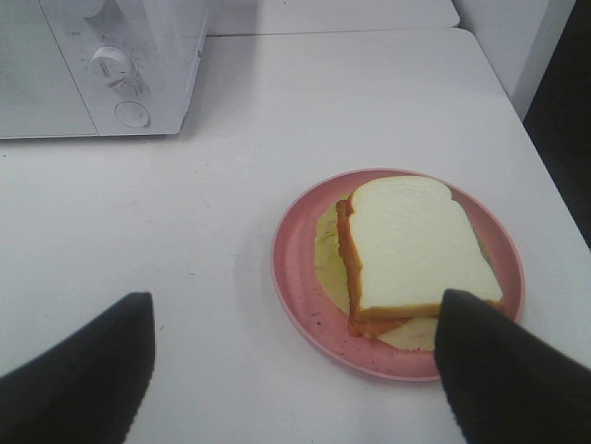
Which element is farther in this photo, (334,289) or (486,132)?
(486,132)

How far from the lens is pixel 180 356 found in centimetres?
36.9

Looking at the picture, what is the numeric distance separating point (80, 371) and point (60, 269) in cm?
39.3

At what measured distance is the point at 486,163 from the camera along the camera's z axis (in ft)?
1.676

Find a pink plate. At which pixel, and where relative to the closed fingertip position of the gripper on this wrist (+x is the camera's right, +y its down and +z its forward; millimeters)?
(299,277), offset (4, 34, 285)

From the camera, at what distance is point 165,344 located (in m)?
0.376

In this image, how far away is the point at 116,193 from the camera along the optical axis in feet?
1.611

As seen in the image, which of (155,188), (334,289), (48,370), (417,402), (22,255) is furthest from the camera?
(155,188)

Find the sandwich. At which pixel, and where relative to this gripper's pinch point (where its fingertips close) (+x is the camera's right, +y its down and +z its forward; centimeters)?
(416, 254), offset (9.6, 0.9, 24.4)

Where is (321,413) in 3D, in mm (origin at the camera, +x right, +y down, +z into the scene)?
(19, 152, 337)

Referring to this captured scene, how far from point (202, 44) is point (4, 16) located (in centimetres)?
27.5

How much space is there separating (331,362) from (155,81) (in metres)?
0.323

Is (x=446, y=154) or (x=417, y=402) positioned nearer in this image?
(x=417, y=402)

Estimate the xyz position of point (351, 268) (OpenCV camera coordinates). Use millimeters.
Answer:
(45, 52, 367)

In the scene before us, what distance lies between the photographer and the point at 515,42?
57.4 cm

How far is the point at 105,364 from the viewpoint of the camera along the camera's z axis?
0.295 ft

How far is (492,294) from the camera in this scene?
0.343m

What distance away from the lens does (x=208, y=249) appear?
0.439 meters

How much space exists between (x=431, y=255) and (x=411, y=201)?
0.059 meters
